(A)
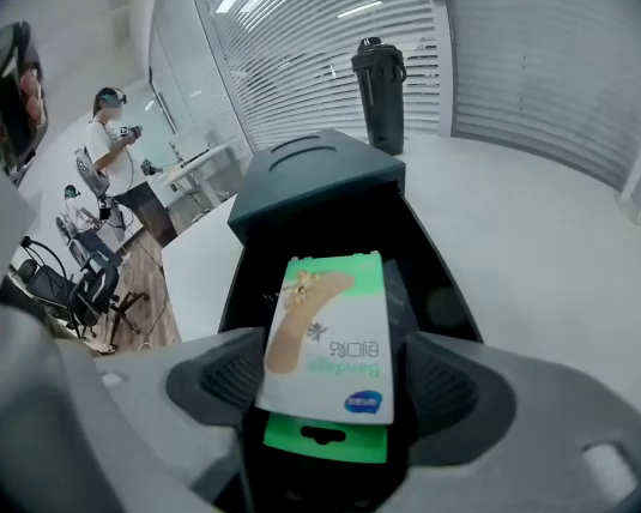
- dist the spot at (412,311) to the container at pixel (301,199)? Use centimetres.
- 11cm.
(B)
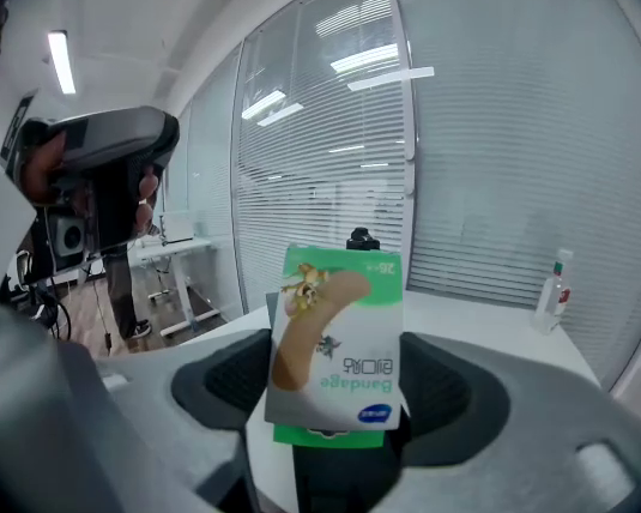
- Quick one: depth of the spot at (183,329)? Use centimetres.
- 141cm.
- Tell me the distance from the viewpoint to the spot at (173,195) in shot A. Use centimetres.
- 260cm.
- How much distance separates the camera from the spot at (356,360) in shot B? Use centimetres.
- 9cm.
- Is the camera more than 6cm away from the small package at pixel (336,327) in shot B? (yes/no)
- Yes.
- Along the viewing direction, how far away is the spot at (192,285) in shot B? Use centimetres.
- 210cm.
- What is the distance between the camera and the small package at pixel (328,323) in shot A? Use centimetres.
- 10cm.
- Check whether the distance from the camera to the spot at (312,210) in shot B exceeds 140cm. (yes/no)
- No.
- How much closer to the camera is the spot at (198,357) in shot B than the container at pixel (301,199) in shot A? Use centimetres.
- 7cm.
